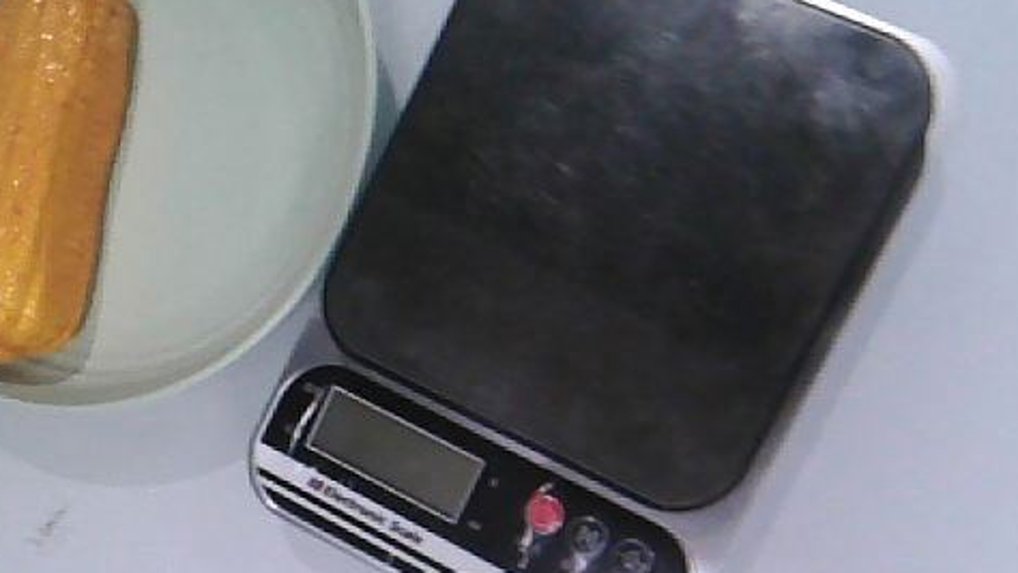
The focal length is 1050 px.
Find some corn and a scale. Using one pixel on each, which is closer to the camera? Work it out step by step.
Corn: at (11, 250), depth ≈ 33.0 cm
Scale: at (628, 209), depth ≈ 29.6 cm
Comparison: 29.6 < 33.0
Answer: scale
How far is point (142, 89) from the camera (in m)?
0.362
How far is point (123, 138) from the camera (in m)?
0.362
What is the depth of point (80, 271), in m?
0.350
